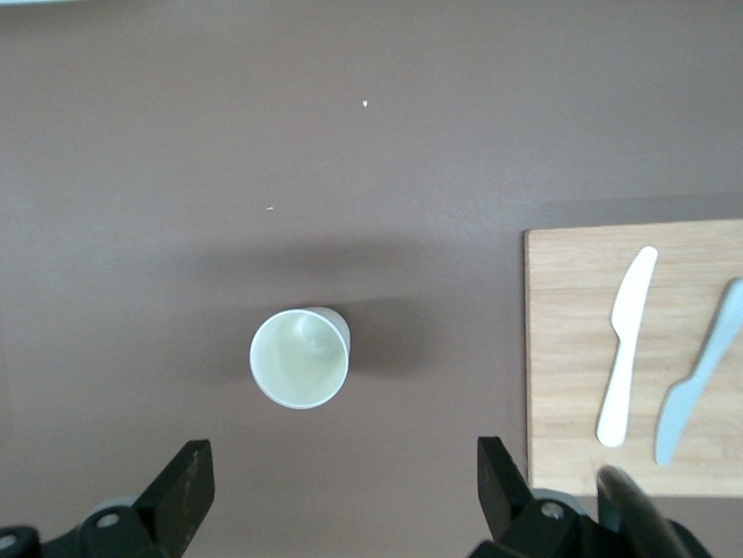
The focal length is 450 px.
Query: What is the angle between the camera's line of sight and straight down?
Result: 8 degrees.
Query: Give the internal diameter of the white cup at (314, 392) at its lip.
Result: 6.8 centimetres.
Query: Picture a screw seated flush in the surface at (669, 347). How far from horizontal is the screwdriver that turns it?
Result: 89 degrees.
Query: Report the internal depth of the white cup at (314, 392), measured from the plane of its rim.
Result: 7.5 centimetres.
